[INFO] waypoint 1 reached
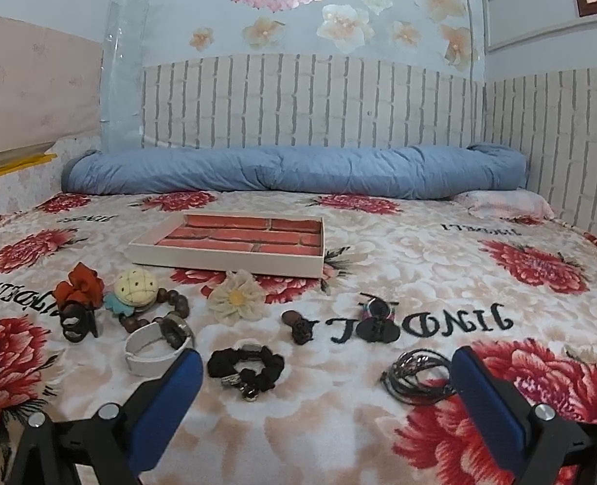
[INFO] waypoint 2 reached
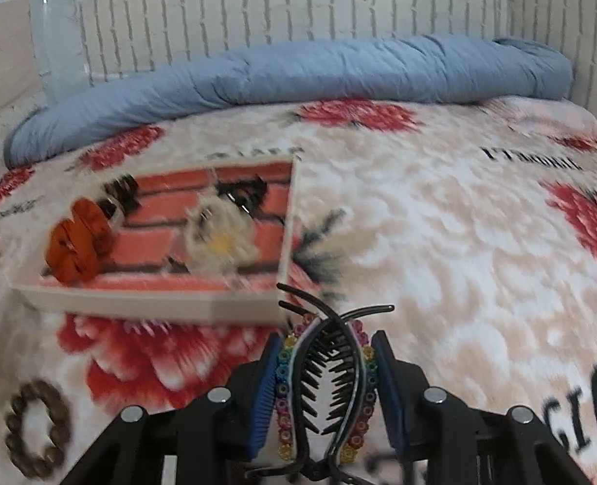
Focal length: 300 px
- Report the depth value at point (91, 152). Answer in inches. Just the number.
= 25.9
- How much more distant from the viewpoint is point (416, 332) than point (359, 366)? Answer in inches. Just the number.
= 4.0
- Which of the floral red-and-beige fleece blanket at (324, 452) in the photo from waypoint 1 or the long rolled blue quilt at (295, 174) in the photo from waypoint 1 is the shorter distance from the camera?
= floral red-and-beige fleece blanket
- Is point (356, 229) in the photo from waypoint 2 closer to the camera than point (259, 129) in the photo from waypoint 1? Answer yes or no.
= yes
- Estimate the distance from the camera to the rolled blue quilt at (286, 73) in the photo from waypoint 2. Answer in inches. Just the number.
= 26.7
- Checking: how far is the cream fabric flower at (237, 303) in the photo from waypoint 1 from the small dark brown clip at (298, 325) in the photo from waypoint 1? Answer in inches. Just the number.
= 3.3
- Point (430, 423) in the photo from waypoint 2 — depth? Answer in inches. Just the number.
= 2.4
